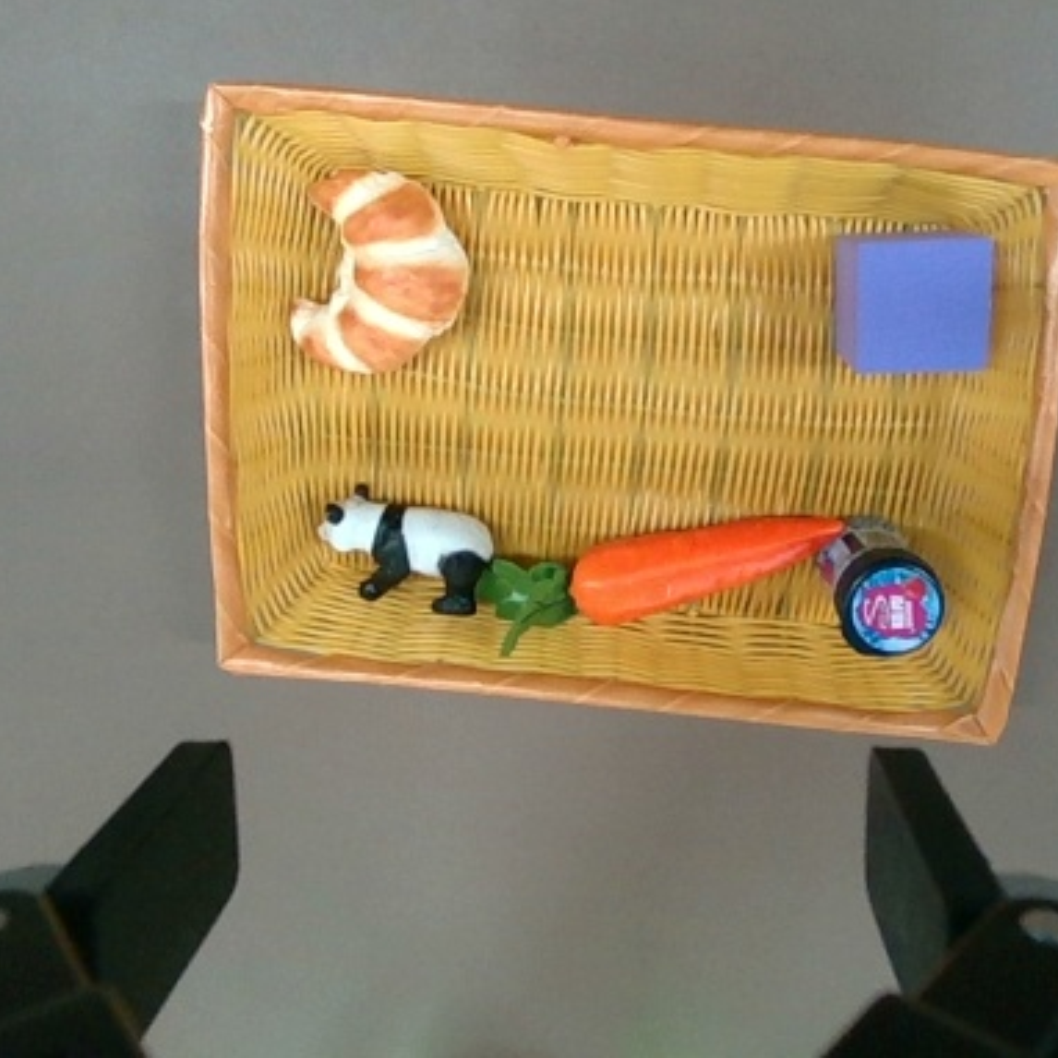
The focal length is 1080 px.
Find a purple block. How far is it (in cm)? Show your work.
Location: (915, 303)
Opposite edges: (915, 234), (915, 372)
Size in pixels = 372 - 234 = 138 px
Actual size: about 6.2 cm
Distance from the camera = focal length * actual size / size in pixels = 1080 * 6.2 / 138 = 48.5 cm
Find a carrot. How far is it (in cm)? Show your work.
Location: (693, 569)
Opposite edges: (571, 593), (845, 525)
Size in pixels = sqrt((845 - 571)^2 + (593 - 525)^2) = 282 px
Actual size: about 14.4 cm
Distance from the camera = focal length * actual size / size in pixels = 1080 * 14.4 / 282 = 55.1 cm
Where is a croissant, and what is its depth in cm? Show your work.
Location: (383, 275)
Opposite edges: (365, 372), (402, 176)
Size in pixels = sqrt((402 - 365)^2 + (372 - 176)^2) = 199 px
Actual size: about 9.5 cm
Distance from the camera = focal length * actual size / size in pixels = 1080 * 9.5 / 199 = 51.6 cm
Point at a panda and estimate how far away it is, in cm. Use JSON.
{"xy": [411, 547], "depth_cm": 54.6}
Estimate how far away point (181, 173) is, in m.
0.547
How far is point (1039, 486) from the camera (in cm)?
49.7
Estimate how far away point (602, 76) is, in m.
0.533
